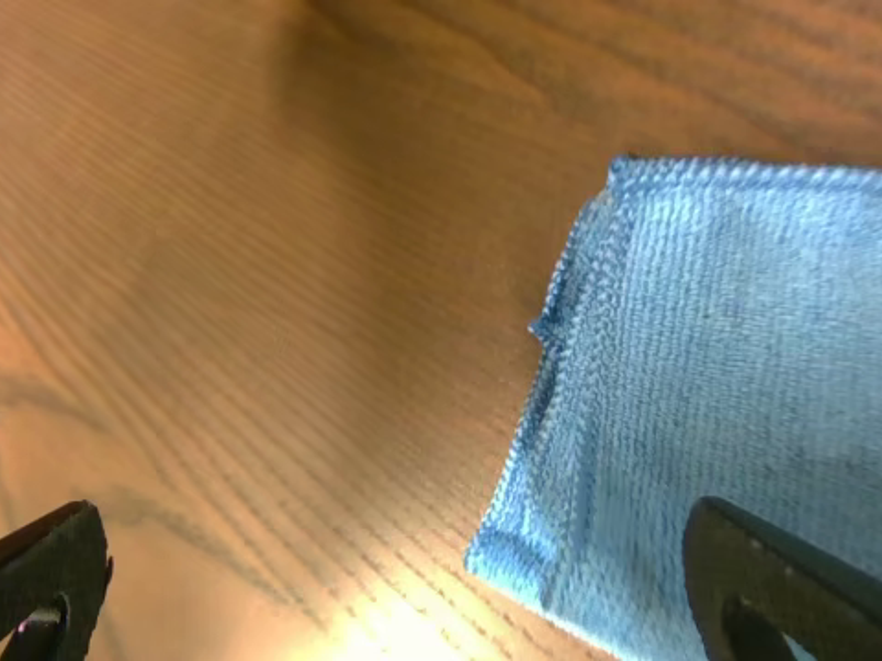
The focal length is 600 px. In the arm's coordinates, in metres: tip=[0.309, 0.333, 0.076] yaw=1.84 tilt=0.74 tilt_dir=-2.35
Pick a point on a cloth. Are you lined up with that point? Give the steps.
Cloth: at (756, 329)
Spot straight below the gripper: (500, 507)
Gap right in the image ≈ 0.064 m
Gap up in the image ≈ 0.045 m
Image right, in the arm's axes = (cos(yaw), sin(yaw)) = (cos(1.84), sin(1.84)) = (-0.266, 0.964)
Image up, in the arm's axes = (-sin(yaw), cos(yaw)) = (-0.964, -0.266)
Move = gap right · image right + gap up · image up = 0.064 · (-0.266, 0.964) + 0.045 · (-0.964, -0.266) = (-0.060, 0.050) m
Target = tip + move = (0.309, 0.333) + (-0.060, 0.050) = (0.249, 0.383) m
Distance to move = √((-0.060)² + 0.050²) = 0.078 m
Lined up (within 0.02 m)? 0.078 ≥ 0.02, so no
